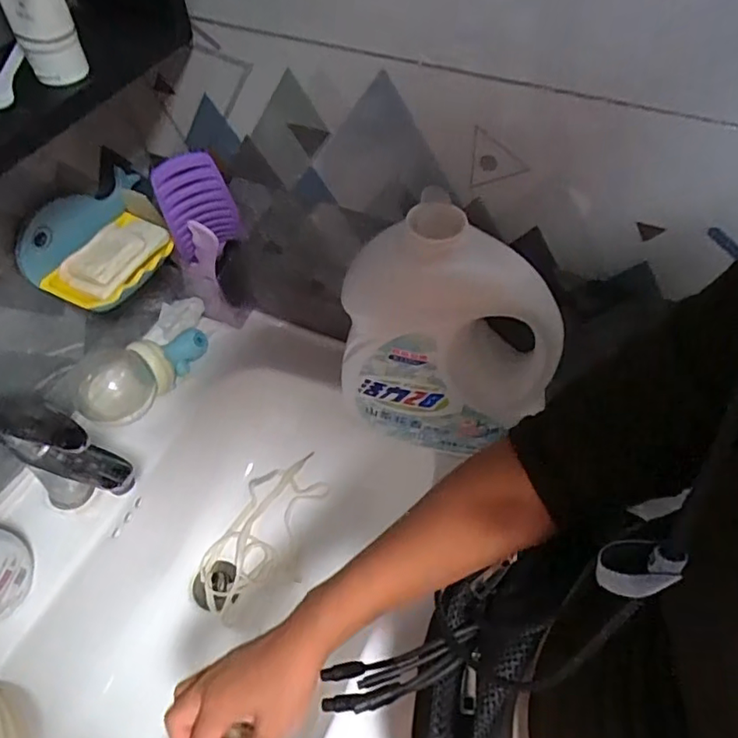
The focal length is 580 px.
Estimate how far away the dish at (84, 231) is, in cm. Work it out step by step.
Edge pixels: (28, 281), (158, 212)
True span ≈ 14.5 cm
Apparent span = √((158 − 28)² + (281 − 212)²) = 147 px
Distance from the camera = focal length × true span / apparent span = 580 × 14.5 / 147 = 57.2 cm
